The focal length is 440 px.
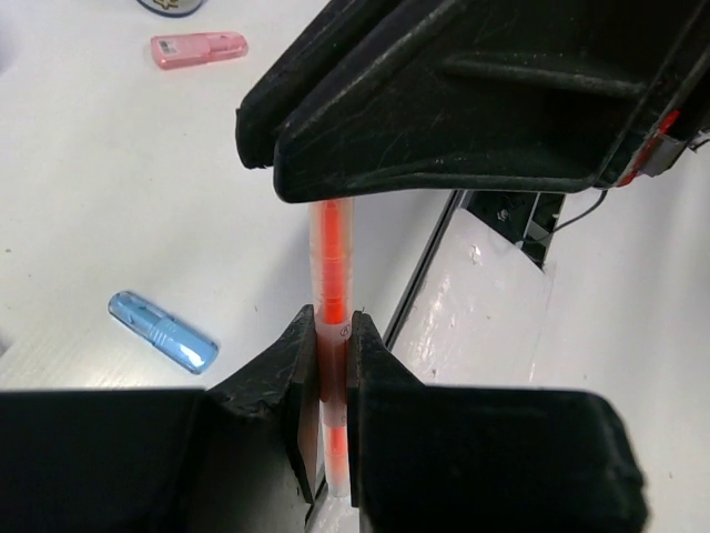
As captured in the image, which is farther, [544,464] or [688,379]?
[688,379]

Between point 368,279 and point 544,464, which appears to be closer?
point 544,464

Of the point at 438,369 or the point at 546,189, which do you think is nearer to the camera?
the point at 546,189

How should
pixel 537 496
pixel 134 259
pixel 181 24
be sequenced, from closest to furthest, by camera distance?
pixel 537 496, pixel 134 259, pixel 181 24

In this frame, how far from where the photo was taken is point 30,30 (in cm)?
34.6

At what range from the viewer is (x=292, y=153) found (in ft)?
0.240

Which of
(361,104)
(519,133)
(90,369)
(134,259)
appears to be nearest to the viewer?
(361,104)

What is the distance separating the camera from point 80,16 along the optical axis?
0.364m

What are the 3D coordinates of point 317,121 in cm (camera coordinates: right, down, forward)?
(-0.6, -2.5, 7.2)

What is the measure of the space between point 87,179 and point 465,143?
336 millimetres

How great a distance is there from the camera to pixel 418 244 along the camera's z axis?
0.431 meters

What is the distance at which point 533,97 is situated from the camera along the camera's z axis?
96mm

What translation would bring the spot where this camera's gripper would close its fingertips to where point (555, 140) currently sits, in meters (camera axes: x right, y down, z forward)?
(0.054, -0.048, -0.045)

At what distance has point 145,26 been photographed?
1.257 feet

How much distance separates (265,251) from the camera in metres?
0.372

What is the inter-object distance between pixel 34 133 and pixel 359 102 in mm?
361

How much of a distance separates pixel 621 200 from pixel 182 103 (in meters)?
0.540

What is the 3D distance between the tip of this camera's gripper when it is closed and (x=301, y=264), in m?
0.236

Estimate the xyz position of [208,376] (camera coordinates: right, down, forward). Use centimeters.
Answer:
(-11.2, 8.1, 33.0)

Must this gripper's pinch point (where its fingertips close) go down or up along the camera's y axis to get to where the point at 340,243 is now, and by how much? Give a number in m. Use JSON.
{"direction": "up", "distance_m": 0.023}

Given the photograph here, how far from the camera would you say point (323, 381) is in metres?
0.106

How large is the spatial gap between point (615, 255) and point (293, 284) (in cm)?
41.1

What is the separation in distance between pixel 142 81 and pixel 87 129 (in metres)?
0.064

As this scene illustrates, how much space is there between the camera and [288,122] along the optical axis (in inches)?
2.86

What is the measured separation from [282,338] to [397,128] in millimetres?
60

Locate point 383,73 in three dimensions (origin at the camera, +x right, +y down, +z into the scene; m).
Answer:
(0.005, -0.033, 0.073)

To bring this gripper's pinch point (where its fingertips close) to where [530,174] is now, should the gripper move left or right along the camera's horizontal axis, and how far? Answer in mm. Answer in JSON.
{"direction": "right", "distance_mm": 47}
